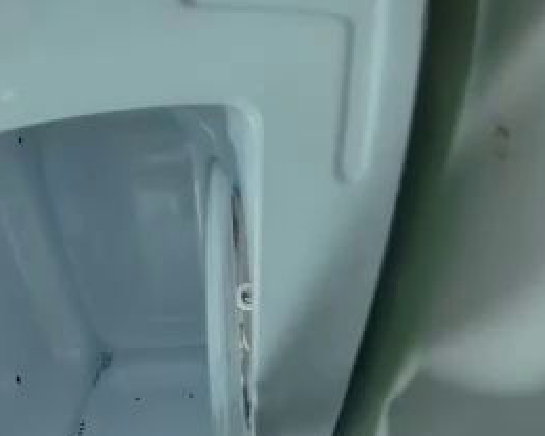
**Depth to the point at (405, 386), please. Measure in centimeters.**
9.4 centimeters

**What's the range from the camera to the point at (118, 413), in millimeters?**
284 millimeters

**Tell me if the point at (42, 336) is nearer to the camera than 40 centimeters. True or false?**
True

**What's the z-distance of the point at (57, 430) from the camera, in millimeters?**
226 millimeters

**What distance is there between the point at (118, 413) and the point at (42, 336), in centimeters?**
12.1 centimeters

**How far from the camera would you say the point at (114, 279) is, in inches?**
12.9 inches

